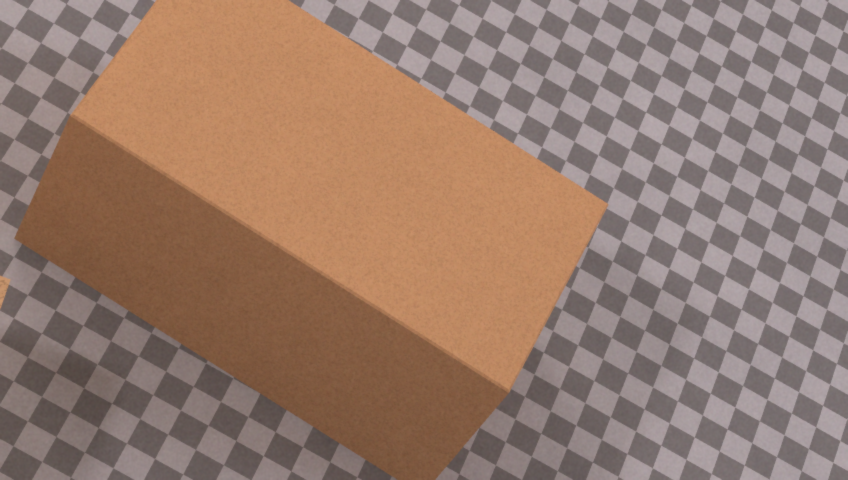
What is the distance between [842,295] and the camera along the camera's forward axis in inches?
43.86

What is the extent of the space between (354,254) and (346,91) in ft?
0.237

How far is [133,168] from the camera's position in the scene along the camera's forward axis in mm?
910

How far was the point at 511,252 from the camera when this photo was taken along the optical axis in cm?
94.3

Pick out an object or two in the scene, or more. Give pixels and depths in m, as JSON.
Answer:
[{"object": "box", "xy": [312, 225], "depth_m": 0.917}]

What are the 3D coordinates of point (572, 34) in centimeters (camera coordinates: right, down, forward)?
(6.7, -9.3, 113.5)

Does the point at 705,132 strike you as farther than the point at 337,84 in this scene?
Yes

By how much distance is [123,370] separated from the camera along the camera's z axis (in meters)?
0.962

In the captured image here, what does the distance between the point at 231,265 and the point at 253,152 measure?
43 mm

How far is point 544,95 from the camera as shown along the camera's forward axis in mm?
1110

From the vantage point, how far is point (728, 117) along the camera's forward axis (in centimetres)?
114.4

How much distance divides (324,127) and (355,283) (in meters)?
0.067

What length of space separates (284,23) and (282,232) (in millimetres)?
94

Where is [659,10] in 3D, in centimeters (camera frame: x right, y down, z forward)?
(10.9, -10.6, 116.2)

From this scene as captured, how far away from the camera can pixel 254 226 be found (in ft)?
2.976

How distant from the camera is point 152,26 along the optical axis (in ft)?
3.072
